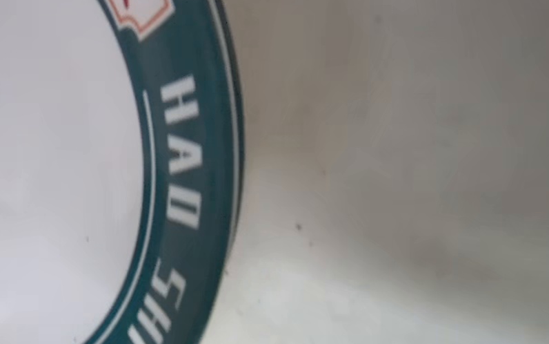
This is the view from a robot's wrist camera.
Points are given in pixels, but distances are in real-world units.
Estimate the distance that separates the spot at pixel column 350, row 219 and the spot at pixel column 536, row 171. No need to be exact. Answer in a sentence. A straight line from the spot at pixel column 350, row 219 to the spot at pixel column 536, row 171 would be 0.04 meters long.
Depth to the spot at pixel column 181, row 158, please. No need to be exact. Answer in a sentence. From where the picture was taken, the spot at pixel column 181, row 158 is about 0.10 meters away.
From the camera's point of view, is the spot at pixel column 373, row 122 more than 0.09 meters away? yes
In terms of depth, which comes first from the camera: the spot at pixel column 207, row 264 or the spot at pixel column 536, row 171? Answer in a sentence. For the spot at pixel column 207, row 264 versus the spot at pixel column 536, row 171, closer to the camera is the spot at pixel column 207, row 264.
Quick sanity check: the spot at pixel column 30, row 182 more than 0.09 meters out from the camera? yes
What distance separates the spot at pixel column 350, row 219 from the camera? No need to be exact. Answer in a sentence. The picture puts the spot at pixel column 350, row 219 at a depth of 0.13 meters.
